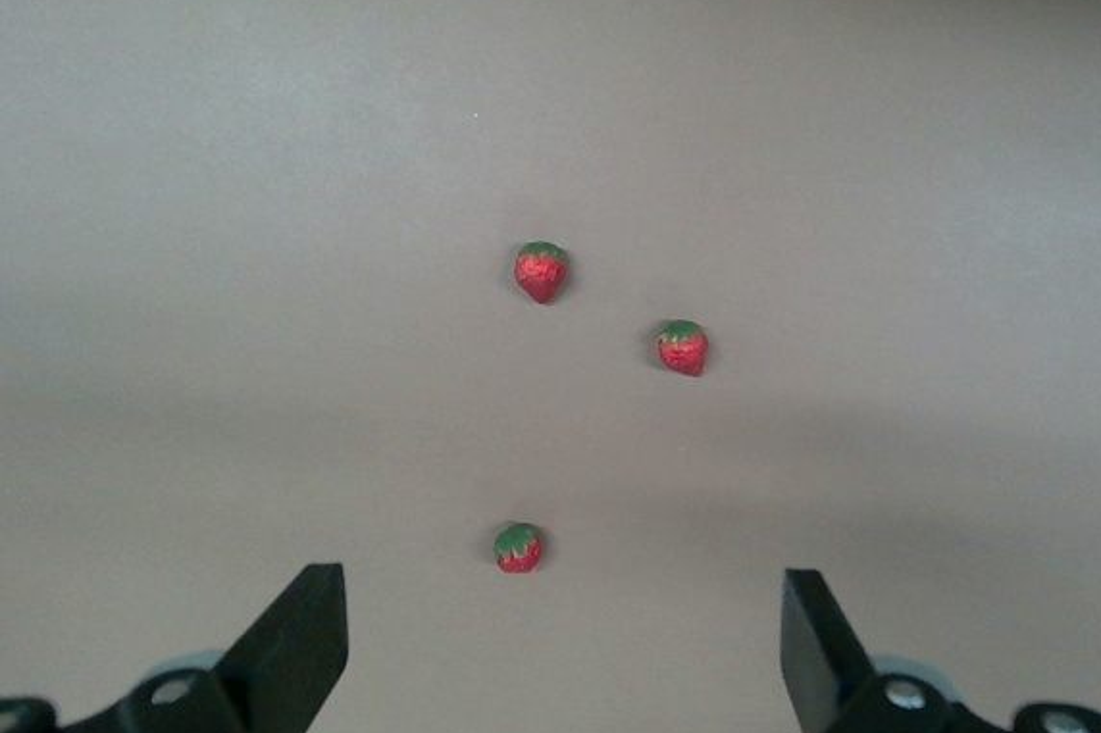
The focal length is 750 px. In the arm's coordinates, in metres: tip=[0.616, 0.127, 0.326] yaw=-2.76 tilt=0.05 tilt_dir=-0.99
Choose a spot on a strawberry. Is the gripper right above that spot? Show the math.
Strawberry: at (541, 268)
Where the gripper would land: (604, 369)
Gap right in the picture ≈ -0.037 m
Gap up in the picture ≈ 0.068 m
Picture right, in the arm's axes = (cos(yaw), sin(yaw)) = (cos(-2.76), sin(-2.76)) = (-0.928, -0.372)
Picture up, in the arm's axes = (-sin(yaw), cos(yaw)) = (0.372, -0.928)
Move = gap right · picture right + gap up · picture up = -0.037 · (-0.928, -0.372) + 0.068 · (0.372, -0.928) = (0.060, -0.049) m
New position = tip + move = (0.616, 0.127) + (0.060, -0.049) = (0.676, 0.078) m
Distance to move = √(0.060² + (-0.049)²) = 0.077 m
Lined up (within 0.02 m)? 0.077 ≥ 0.02, so no
